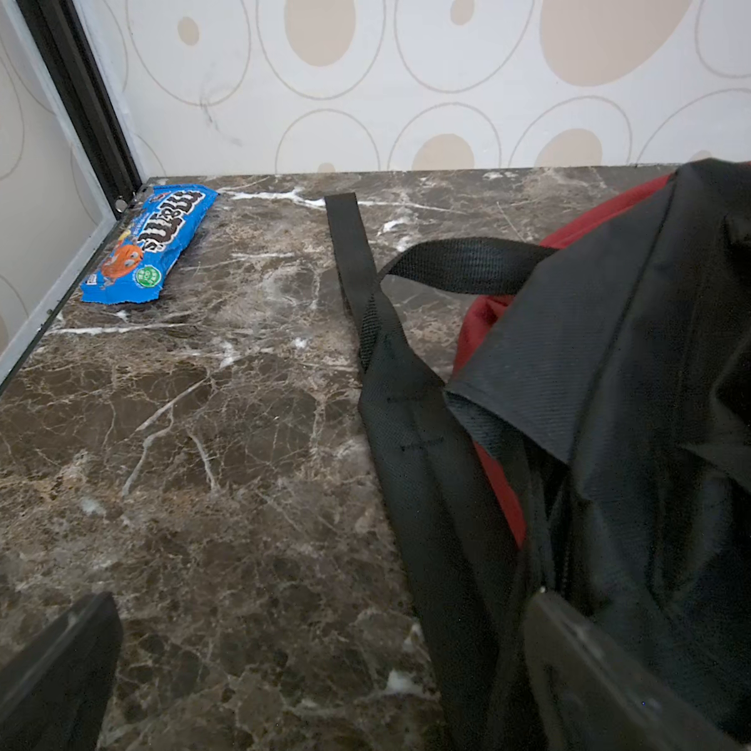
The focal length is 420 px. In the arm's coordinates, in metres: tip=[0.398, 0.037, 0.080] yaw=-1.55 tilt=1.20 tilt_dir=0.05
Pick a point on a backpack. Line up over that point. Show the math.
Backpack: at (604, 473)
Going straight down, the gripper lands at: (336, 671)
Error right in the picture ≈ 0.085 m
Error up in the picture ≈ 0.037 m
Picture right, in the arm's axes = (cos(yaw), sin(yaw)) = (cos(-1.55), sin(-1.55)) = (0.021, -1.000)
Picture up, in the arm's axes = (-sin(yaw), cos(yaw)) = (1.000, 0.021)
Move = error right · picture right + error up · picture up = 0.085 · (0.021, -1.000) + 0.037 · (1.000, 0.021) = (0.039, -0.084) m
Goal = tip + move = (0.398, 0.037) + (0.039, -0.084) = (0.437, -0.047) m
Length of the move = √(0.039² + (-0.084)²) = 0.093 m
Lined up before the move (within 0.02 m)? 0.093 ≥ 0.02, so no
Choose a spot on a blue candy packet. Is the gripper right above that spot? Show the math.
Blue candy packet: at (129, 277)
Going straight down, the gripper lands at: (336, 671)
Error right in the picture ≈ -0.132 m
Error up in the picture ≈ 0.207 m
Picture right, in the arm's axes = (cos(yaw), sin(yaw)) = (cos(-1.55), sin(-1.55)) = (0.021, -1.000)
Picture up, in the arm's axes = (-sin(yaw), cos(yaw)) = (1.000, 0.021)
Move = error right · picture right + error up · picture up = -0.132 · (0.021, -1.000) + 0.207 · (1.000, 0.021) = (0.204, 0.136) m
Goal = tip + move = (0.398, 0.037) + (0.204, 0.136) = (0.602, 0.173) m
Length of the move = √(0.204² + 0.136²) = 0.245 m
Lined up (within 0.02 m)? 0.245 ≥ 0.02, so no
